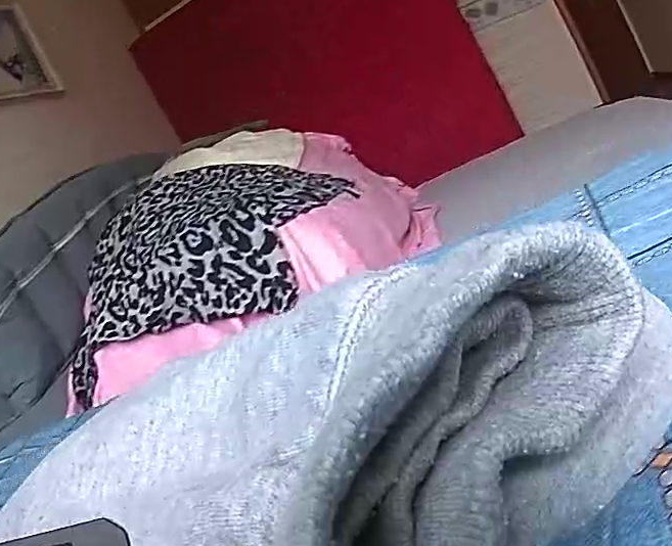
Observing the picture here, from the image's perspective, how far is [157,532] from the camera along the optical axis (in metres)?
0.16

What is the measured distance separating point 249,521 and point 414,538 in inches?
2.29

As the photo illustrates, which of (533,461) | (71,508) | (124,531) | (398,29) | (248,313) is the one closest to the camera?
(533,461)

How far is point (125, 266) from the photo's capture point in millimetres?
1355

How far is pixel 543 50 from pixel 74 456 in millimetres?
3944

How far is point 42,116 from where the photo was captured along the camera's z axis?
259.2cm

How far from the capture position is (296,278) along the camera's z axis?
116.0cm

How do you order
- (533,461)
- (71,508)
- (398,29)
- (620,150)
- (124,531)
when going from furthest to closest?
(398,29) → (620,150) → (71,508) → (124,531) → (533,461)

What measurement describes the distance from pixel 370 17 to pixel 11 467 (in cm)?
317.5

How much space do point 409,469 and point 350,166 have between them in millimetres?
2276

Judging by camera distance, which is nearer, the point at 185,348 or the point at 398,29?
the point at 185,348

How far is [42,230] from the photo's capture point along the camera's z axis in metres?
1.89

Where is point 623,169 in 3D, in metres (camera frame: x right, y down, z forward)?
(0.308, -0.124, 0.633)

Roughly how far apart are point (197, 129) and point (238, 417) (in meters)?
3.86

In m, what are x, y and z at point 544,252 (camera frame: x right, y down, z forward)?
(0.034, -0.004, 0.100)

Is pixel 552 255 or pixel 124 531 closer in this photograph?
pixel 552 255

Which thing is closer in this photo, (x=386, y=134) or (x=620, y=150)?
(x=620, y=150)

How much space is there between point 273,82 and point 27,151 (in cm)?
165.0

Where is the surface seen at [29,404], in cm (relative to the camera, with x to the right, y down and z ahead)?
(-84.7, 32.6, 155.6)

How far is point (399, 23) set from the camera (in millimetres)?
3393

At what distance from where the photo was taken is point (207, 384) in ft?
0.60

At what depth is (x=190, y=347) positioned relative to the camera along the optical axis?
1.20m

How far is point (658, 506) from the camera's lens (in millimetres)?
234
